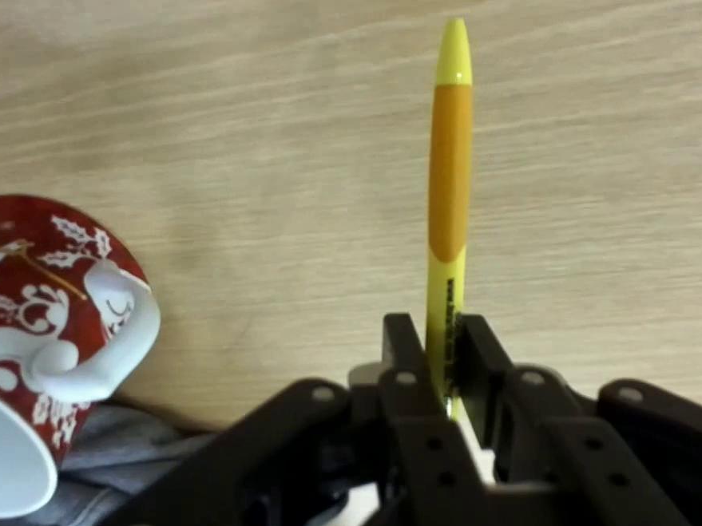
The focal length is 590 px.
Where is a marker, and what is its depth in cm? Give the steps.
Pixel: (450, 171)
Endpoints: (427, 218), (467, 219)
Size in the image = √((467 - 427)² + (219 - 218)²) = 40 px
Physical size ≈ 1.0 cm
Depth = focal length × physical size / size in the image = 590 × 1.0 / 40 = 14.8 cm
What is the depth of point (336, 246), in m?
0.236
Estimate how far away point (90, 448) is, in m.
0.287
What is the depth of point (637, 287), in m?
0.230
